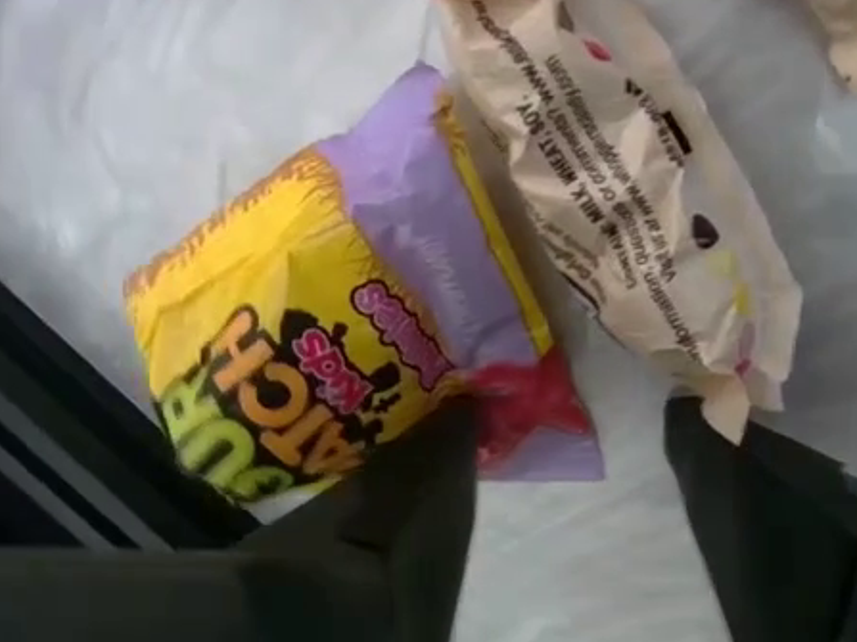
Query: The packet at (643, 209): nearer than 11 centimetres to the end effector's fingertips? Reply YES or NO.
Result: YES.
